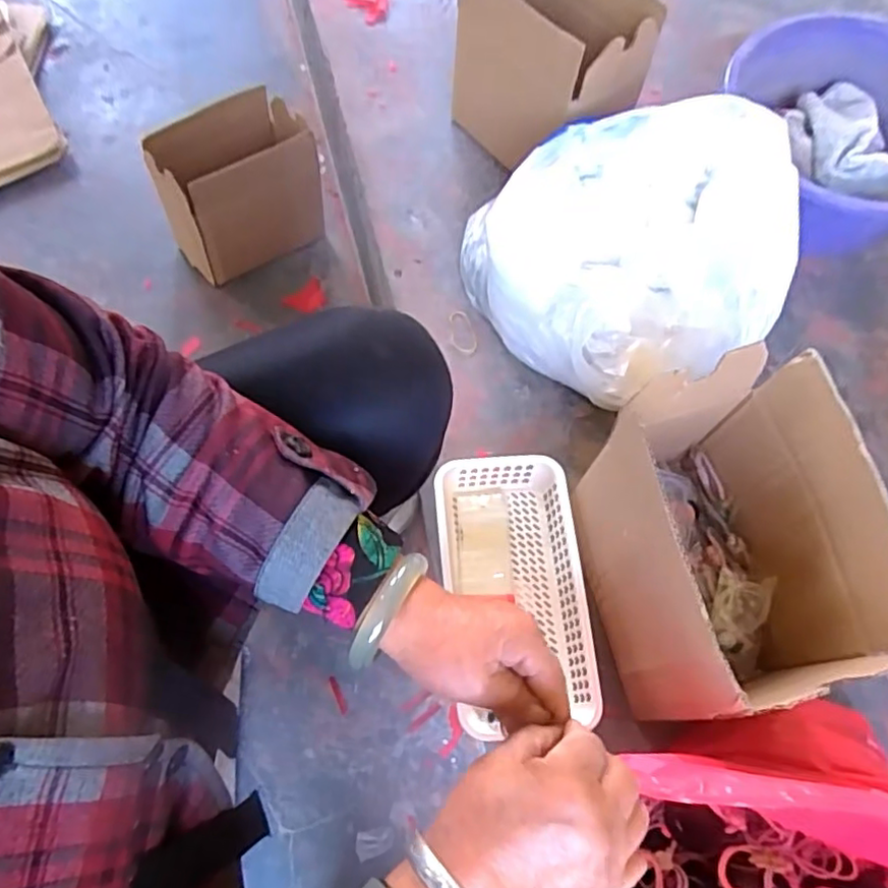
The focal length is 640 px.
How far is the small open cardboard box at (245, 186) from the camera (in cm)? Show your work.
Opposite edges: (206, 106), (276, 260)
Physical span ≈ 24.4 cm
Span in the image = √((276 - 206)² + (260 - 106)²) = 169 px
Depth = focal length × physical span / span in the image = 640 × 24.4 / 169 = 92.4 cm
